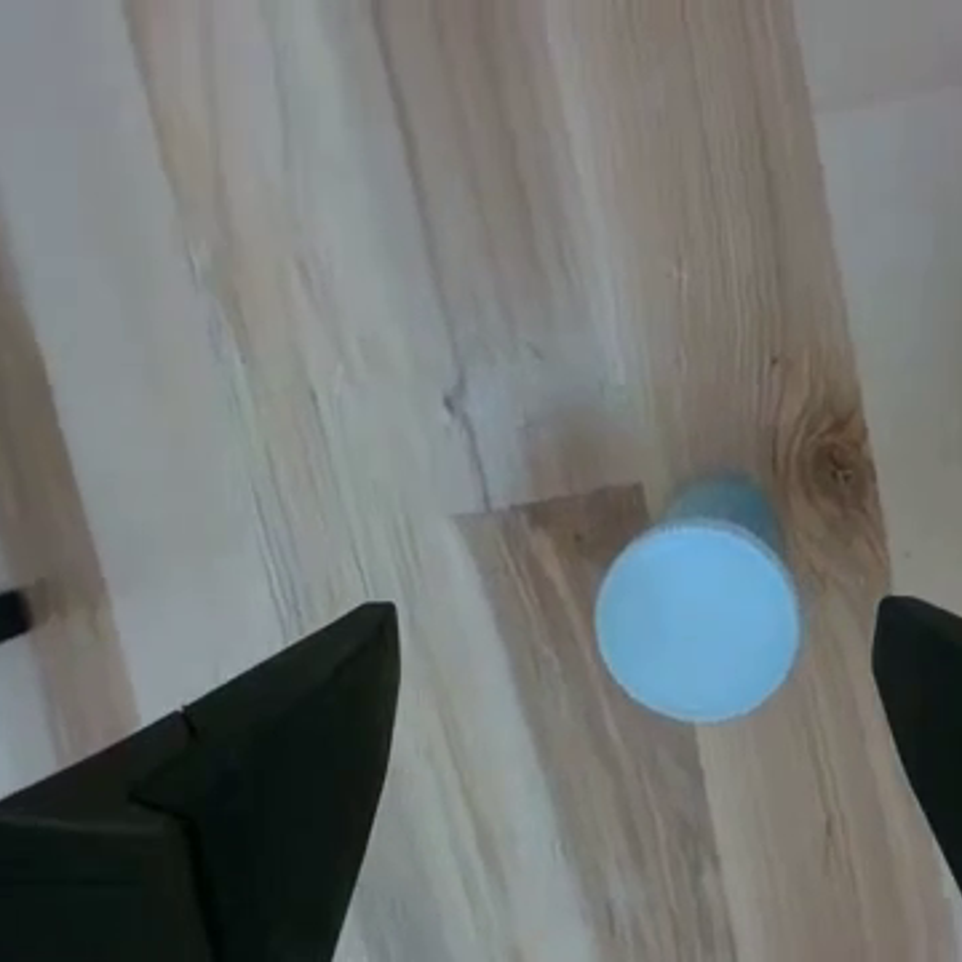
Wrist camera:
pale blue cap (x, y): (696, 621)
